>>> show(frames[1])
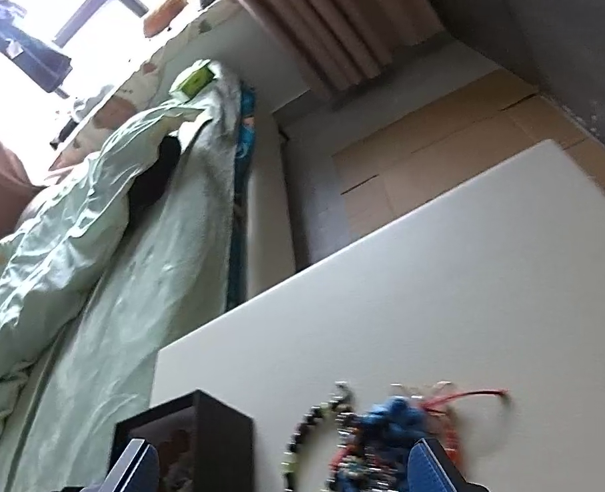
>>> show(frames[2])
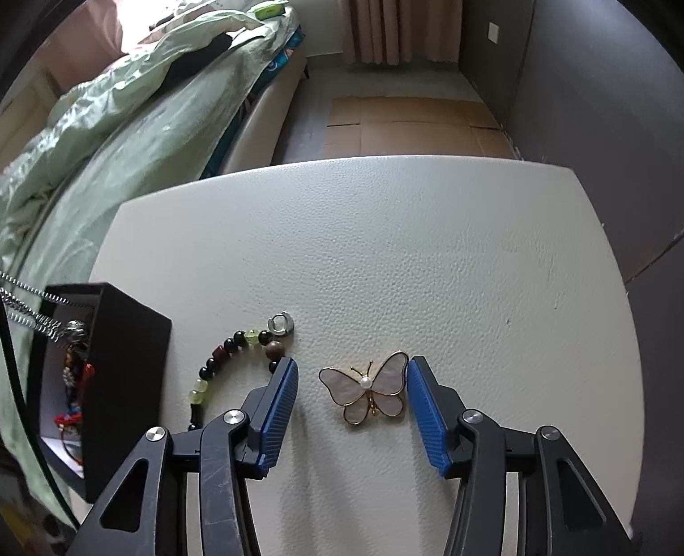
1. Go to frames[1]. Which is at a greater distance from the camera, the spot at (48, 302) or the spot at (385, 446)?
The spot at (48, 302)
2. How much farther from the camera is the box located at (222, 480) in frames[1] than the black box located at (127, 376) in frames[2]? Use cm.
11.9 cm
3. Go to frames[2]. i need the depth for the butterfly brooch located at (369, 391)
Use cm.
11.7 cm
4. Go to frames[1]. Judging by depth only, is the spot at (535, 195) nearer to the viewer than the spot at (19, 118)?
Yes
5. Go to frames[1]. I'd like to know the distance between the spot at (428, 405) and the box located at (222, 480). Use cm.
13.6 cm
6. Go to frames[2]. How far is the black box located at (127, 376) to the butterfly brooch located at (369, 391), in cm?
12.6 cm
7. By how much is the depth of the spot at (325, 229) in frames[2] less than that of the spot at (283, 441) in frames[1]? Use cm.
9.5 cm
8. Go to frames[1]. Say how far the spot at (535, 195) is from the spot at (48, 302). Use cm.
78.8 cm
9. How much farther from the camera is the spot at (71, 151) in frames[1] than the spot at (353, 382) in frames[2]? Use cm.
159.9 cm
